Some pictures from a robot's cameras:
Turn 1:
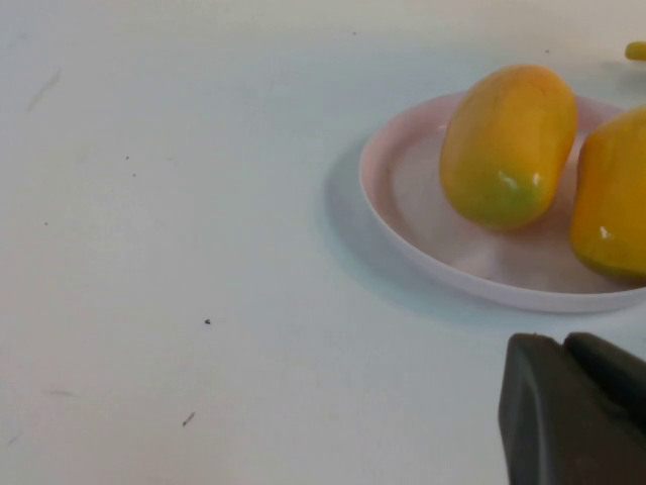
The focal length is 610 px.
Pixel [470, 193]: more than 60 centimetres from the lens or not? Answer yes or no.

No.

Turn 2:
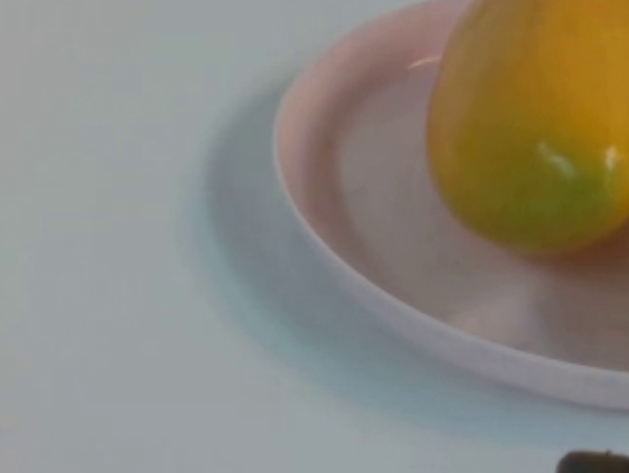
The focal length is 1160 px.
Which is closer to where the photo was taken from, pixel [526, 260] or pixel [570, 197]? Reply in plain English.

That would be pixel [570, 197].

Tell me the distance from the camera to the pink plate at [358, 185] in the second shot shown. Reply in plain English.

The camera is 35.8 centimetres from the pink plate at [358, 185] in the second shot shown.

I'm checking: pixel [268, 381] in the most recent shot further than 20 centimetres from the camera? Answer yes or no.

Yes.

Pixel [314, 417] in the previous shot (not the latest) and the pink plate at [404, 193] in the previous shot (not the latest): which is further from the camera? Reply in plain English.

The pink plate at [404, 193] in the previous shot (not the latest), by depth.

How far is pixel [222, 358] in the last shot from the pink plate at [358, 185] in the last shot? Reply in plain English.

Approximately 8.2 centimetres.

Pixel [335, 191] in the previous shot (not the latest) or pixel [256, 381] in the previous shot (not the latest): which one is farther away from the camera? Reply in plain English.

Probably pixel [335, 191] in the previous shot (not the latest).

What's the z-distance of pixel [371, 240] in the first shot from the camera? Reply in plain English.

About 32.8 centimetres.

